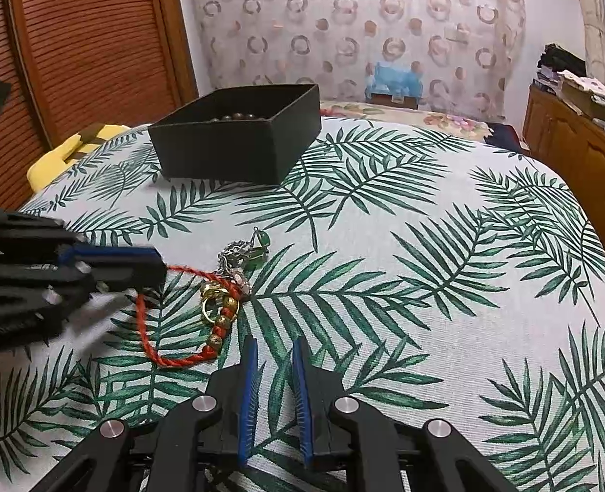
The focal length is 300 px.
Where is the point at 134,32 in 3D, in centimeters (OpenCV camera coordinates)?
(-66.4, -92.4, 87.4)

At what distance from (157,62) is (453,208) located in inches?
55.41

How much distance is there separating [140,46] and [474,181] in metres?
1.35

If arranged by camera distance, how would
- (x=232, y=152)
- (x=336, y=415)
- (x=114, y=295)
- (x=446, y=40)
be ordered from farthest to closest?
(x=446, y=40) → (x=232, y=152) → (x=114, y=295) → (x=336, y=415)

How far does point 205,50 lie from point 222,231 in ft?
7.88

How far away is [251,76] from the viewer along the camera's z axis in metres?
2.02

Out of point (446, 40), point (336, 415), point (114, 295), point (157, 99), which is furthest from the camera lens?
point (446, 40)

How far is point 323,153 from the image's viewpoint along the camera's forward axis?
282mm

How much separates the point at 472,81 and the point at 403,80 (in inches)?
19.49

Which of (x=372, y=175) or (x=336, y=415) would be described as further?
(x=372, y=175)

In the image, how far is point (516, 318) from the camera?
135 millimetres

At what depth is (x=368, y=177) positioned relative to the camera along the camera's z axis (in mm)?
245

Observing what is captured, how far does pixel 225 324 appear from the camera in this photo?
5.61 inches

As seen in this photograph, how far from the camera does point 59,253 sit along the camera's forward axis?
0.12 metres

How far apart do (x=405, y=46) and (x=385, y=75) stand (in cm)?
27.1

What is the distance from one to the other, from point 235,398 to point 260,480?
0.150ft

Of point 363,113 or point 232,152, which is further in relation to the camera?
point 363,113

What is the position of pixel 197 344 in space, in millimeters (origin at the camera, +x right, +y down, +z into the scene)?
(-52, 49, 138)

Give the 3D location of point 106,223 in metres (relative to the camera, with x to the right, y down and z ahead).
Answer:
(-0.175, -0.024, 0.229)

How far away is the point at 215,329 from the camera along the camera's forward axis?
14.0 centimetres

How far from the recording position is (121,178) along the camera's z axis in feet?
0.97

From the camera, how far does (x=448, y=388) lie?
0.372 feet

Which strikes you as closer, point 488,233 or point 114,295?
point 114,295
